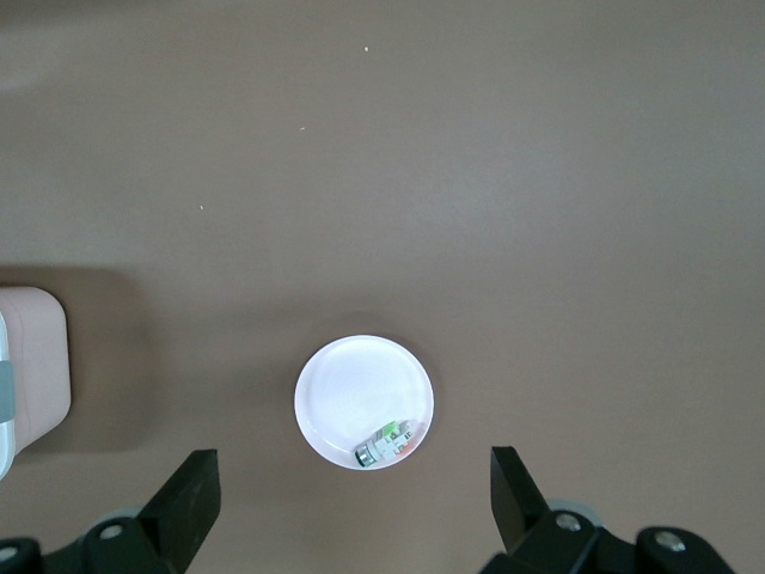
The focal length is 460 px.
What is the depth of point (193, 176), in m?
0.604
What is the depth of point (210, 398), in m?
0.633
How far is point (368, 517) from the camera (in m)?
0.646
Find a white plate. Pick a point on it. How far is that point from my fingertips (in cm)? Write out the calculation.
Where the fingertips would meet: at (354, 457), depth ≈ 16.4 cm
White plate: at (362, 383), depth ≈ 62.5 cm
Ahead = object depth - fingertip depth = 62.5 - 16.4 = 46.1 cm
Right of the fingertips ≈ -1.9 cm
Down from the fingertips ≈ 6.7 cm
Distance = √(ahead² + right² + down²) = √(46.1² + (-1.9)² + 6.7²) = 46.6 cm
